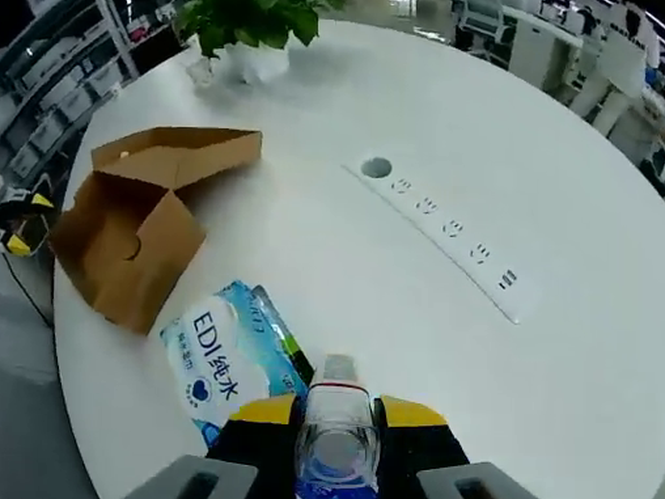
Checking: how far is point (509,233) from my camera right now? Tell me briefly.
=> 28.1cm or so.
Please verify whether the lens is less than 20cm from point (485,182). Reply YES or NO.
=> NO
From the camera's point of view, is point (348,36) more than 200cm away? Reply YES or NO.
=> NO
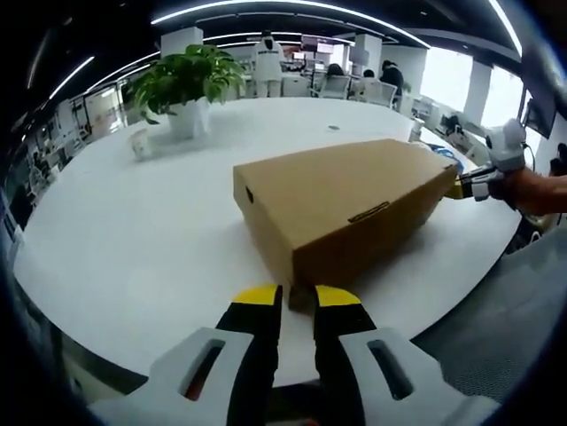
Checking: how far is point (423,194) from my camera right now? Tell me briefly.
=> 17.8cm or so.
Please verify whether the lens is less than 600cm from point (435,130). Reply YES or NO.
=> YES
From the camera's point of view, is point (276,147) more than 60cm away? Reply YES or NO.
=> NO
